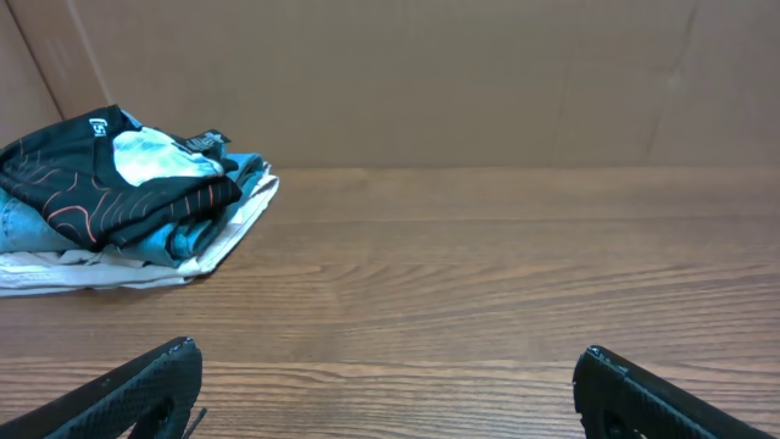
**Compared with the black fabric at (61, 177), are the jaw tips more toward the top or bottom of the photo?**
Bottom

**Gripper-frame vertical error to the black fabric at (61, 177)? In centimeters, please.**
4.8 centimeters down

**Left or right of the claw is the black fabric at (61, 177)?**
Left

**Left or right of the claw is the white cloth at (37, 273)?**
Left

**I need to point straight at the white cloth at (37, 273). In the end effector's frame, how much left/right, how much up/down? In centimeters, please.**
33.0 centimeters left, 13.3 centimeters down

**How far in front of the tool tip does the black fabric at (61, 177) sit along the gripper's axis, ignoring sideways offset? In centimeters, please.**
Approx. 26.3 centimeters

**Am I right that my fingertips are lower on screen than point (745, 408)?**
No

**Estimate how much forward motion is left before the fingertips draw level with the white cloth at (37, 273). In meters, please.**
Approx. 0.234 meters

